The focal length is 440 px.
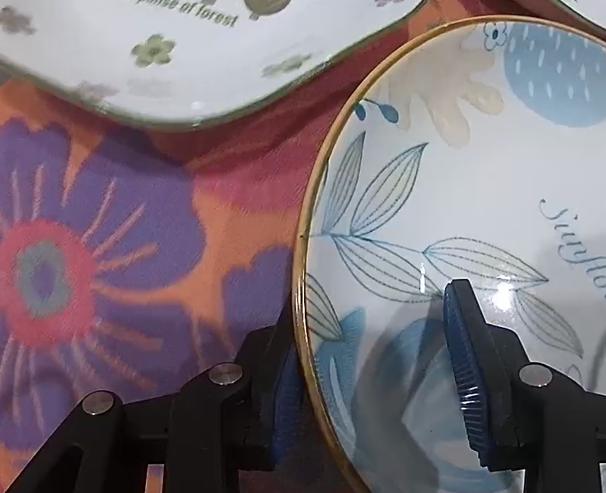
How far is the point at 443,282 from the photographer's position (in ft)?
0.428

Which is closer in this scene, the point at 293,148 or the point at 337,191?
the point at 337,191

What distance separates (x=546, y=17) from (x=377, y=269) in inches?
6.00

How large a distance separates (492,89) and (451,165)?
35 mm

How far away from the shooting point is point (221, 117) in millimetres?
112

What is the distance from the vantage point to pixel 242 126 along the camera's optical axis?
147 mm

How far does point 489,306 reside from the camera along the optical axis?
131mm

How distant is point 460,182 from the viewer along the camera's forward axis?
0.138 m

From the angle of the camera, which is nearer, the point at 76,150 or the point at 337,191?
the point at 337,191

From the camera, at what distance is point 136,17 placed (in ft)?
0.491

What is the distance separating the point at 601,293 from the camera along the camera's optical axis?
5.34 inches

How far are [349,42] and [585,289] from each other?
122 mm

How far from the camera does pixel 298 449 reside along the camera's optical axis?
0.400 ft

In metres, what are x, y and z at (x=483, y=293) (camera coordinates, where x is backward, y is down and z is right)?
(-0.132, 0.016, 0.057)

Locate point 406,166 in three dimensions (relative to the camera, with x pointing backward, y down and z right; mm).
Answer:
(-132, -25, 32)

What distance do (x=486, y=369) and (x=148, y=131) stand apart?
4.99 inches

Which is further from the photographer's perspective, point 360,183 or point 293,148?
point 293,148
